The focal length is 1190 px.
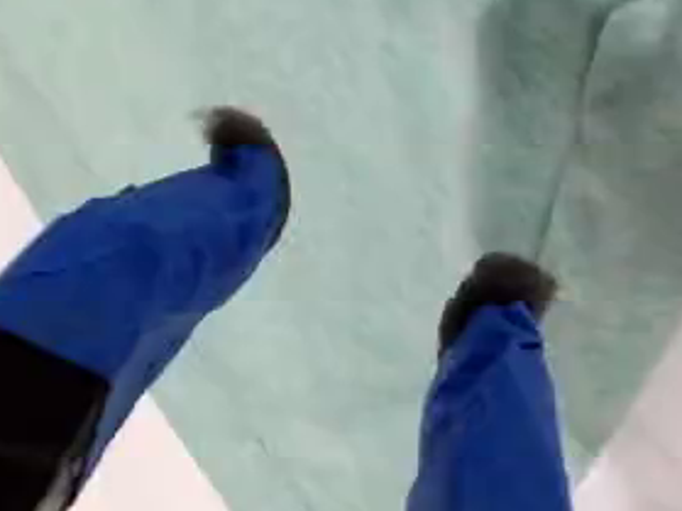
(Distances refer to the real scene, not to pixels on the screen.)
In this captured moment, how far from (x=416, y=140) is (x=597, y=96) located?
0.172 ft

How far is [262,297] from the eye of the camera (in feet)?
1.113

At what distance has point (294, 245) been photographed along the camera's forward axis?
32.6cm

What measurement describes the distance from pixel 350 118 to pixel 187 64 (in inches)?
2.03

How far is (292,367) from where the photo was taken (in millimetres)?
339

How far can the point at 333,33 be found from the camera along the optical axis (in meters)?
0.294

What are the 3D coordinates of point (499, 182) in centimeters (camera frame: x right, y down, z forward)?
(3.7, -1.7, 27.9)

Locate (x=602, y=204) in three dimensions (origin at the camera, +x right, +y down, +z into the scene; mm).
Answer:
(57, -11, 262)

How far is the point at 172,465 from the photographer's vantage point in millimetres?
368

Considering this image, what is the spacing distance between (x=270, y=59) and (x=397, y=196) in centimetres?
4.6

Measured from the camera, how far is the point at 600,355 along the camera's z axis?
278mm

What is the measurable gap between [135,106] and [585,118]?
138 millimetres

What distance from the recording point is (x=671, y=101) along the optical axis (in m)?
0.244

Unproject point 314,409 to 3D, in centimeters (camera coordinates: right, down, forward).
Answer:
(-0.8, 4.3, 33.7)

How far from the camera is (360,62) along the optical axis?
292 mm

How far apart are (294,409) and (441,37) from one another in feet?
0.390

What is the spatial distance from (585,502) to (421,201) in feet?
0.281

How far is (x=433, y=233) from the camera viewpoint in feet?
0.978
